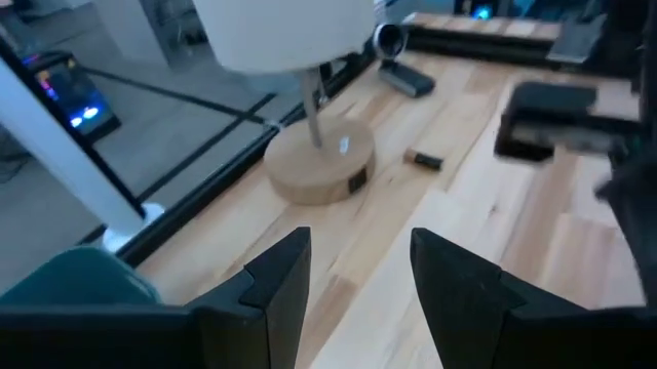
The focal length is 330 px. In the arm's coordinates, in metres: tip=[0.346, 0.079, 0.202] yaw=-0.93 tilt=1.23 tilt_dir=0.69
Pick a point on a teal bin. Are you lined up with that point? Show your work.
Teal bin: pixel (85, 277)
Spot straight below the gripper: below the picture
Error right in the picture ≈ -0.253 m
Error up in the picture ≈ 0.106 m
Picture right, in the arm's axes = (cos(yaw), sin(yaw)) = (cos(-0.93), sin(-0.93)) = (0.598, -0.802)
Picture up, in the arm's axes = (-sin(yaw), cos(yaw)) = (0.802, 0.598)
Move = error right · picture right + error up · picture up = -0.253 · (0.598, -0.802) + 0.106 · (0.802, 0.598) = (-0.066, 0.266) m
Goal = tip + move = (0.346, 0.079) + (-0.066, 0.266) = (0.280, 0.345) m
Length of the move = √((-0.066)² + 0.266²) = 0.274 m
Lined up (within 0.02 m)? 0.274 ≥ 0.02, so no
